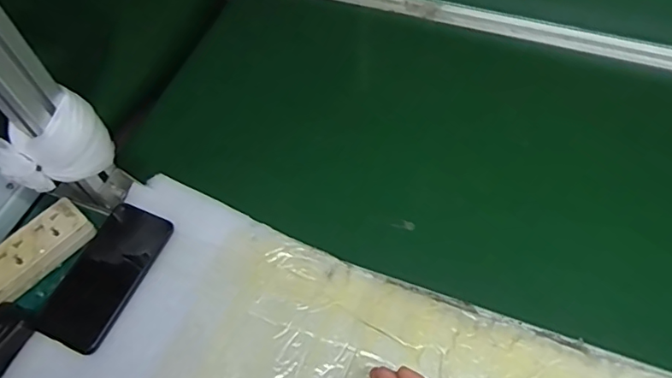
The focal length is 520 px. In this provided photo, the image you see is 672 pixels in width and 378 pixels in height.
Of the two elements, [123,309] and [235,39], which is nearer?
[123,309]

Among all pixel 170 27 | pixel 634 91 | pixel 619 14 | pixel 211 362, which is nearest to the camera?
pixel 211 362

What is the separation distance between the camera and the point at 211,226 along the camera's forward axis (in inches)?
22.94

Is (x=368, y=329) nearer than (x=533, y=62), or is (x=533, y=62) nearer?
(x=368, y=329)

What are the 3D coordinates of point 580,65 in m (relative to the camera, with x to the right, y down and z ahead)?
(0.342, -0.173, 0.728)

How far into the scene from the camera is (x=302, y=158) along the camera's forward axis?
78.7cm

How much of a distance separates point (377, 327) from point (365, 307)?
24mm

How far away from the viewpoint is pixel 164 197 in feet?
1.957

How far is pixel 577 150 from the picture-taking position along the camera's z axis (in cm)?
74.8

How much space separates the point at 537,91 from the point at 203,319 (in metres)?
0.554

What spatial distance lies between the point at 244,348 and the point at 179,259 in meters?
0.125

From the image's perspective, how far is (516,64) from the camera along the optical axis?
75.6 cm

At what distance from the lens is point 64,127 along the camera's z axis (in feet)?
1.578

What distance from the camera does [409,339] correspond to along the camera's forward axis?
20.14 inches

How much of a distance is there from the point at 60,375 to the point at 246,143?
377mm

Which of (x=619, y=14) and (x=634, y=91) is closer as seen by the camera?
(x=634, y=91)

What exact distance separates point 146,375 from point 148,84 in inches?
16.44

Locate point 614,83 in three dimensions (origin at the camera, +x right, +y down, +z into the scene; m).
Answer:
(0.382, -0.145, 0.716)

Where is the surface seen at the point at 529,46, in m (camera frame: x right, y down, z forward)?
(0.278, -0.205, 0.746)

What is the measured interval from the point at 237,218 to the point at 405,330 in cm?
22.0

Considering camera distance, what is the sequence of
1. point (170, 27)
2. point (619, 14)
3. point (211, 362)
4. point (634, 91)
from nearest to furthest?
point (211, 362)
point (634, 91)
point (170, 27)
point (619, 14)

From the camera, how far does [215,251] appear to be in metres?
0.573

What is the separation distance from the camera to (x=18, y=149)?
0.500m
